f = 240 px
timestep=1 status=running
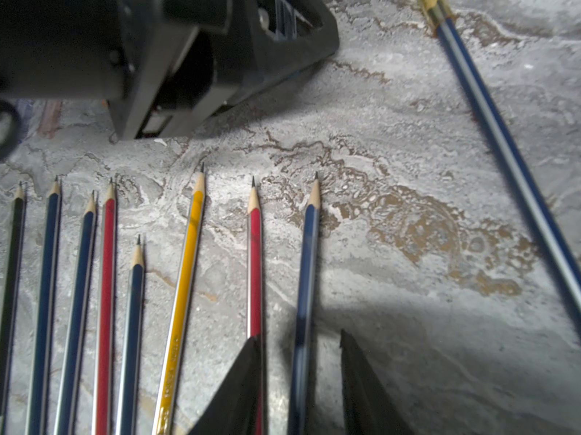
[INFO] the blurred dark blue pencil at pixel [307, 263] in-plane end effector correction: Right by 0.1 cm, up by 1.9 cm.
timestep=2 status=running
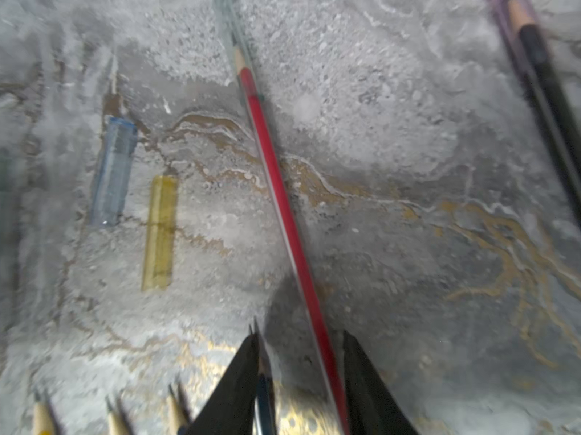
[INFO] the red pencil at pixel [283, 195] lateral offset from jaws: Left by 1.0 cm.
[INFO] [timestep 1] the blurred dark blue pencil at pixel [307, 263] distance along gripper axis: 2.8 cm.
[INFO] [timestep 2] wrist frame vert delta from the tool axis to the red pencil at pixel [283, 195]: Up by 4.6 cm.
